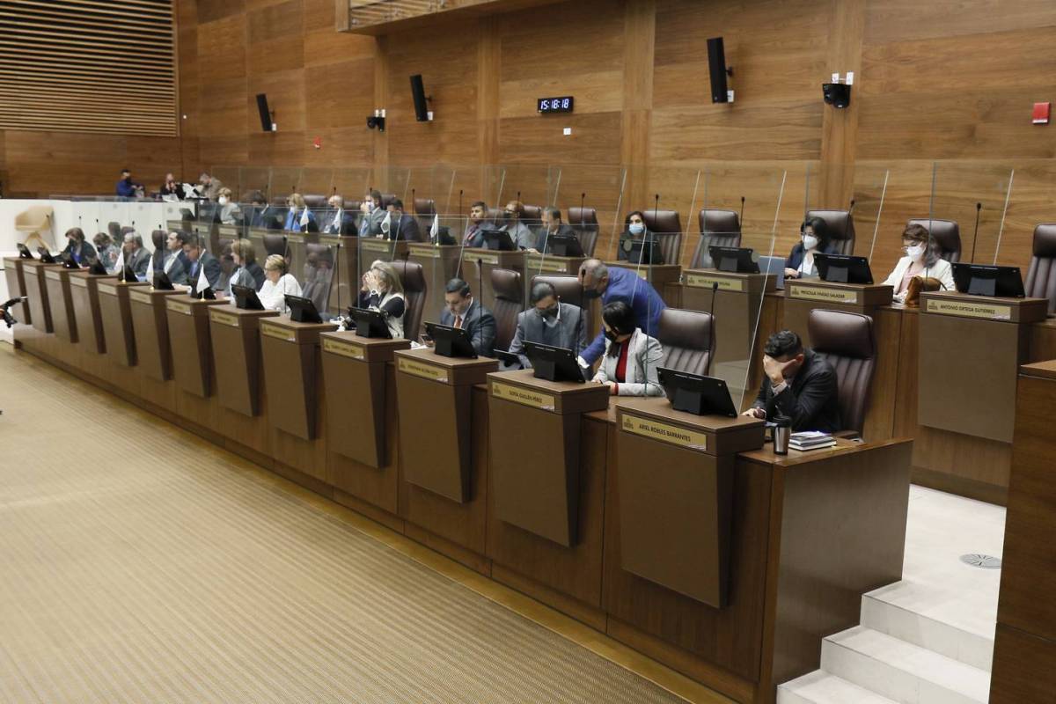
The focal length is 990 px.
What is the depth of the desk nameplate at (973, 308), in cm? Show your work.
Endpoints: (926, 306), (1011, 313)
Physical span ≈ 34.7 cm
Apparent span = √((1011 - 926)² + (313 - 306)²) = 85 px
Depth = focal length × physical span / apparent span = 990 × 34.7 / 85 = 404.2 cm
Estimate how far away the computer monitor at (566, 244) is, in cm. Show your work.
Endpoints: (546, 245), (581, 245)
Physical span ≈ 24.8 cm
Apparent span = 581 - 546 = 35 px
Depth = focal length × physical span / apparent span = 990 × 24.8 / 35 = 701.5 cm
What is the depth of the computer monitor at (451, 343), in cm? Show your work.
Endpoints: (426, 323), (476, 356)
Physical span ≈ 23.7 cm
Apparent span = √((476 - 426)² + (356 - 323)²) = 60 px
Depth = focal length × physical span / apparent span = 990 × 23.7 / 60 = 391.1 cm
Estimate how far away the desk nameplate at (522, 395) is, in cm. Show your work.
Endpoints: (489, 387), (555, 404)
Physical span ≈ 23.4 cm
Apparent span = √((555 - 489)² + (404 - 387)²) = 68 px
Depth = focal length × physical span / apparent span = 990 × 23.4 / 68 = 340.7 cm
